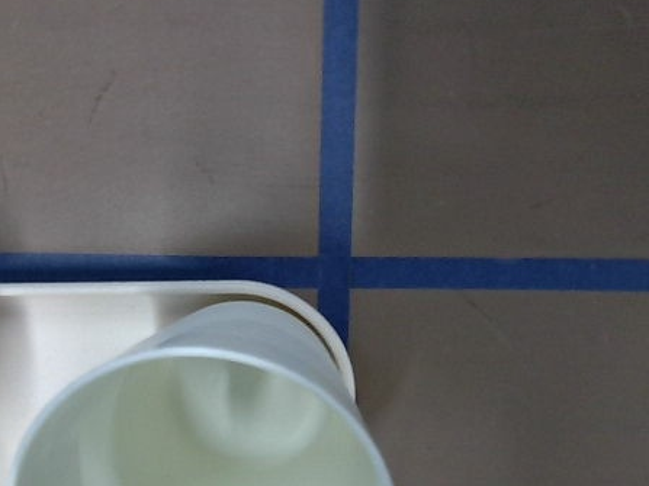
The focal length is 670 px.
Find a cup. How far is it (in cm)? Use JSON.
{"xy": [224, 428], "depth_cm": 21.6}
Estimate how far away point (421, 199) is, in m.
0.20
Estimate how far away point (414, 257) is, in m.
0.20
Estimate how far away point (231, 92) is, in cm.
19.4
